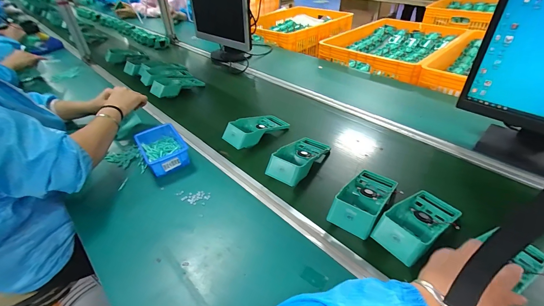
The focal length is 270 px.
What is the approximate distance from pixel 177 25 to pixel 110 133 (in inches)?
63.95

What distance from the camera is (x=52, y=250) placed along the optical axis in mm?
634

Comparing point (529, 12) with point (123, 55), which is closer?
point (529, 12)

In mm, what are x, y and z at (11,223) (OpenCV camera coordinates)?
(-532, 145, 548)

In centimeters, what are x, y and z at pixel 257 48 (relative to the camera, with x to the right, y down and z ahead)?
(-7.2, -52.3, 134.9)

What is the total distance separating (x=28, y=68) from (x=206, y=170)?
100.0cm

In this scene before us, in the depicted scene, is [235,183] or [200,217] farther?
[235,183]

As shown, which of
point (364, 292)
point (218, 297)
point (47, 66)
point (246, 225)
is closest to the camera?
point (364, 292)

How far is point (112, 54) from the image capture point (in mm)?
1265

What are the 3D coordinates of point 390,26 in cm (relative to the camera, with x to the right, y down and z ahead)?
(67.3, -71.8, 151.8)

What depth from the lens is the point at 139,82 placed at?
1035 mm

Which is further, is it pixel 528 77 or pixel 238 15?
pixel 238 15

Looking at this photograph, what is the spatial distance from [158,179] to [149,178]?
0.03 m

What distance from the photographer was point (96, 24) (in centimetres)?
203.4

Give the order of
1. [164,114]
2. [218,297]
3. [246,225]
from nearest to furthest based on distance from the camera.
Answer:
[218,297]
[246,225]
[164,114]

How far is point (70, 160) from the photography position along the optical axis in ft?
1.63

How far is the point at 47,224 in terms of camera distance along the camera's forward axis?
612mm

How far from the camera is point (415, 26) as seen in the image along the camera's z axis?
151.1cm

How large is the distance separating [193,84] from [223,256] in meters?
0.72

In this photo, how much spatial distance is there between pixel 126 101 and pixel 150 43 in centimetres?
95.6

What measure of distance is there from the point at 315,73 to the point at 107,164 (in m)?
0.90

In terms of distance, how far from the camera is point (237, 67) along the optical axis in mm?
1191

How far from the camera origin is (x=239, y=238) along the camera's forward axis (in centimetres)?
49.3
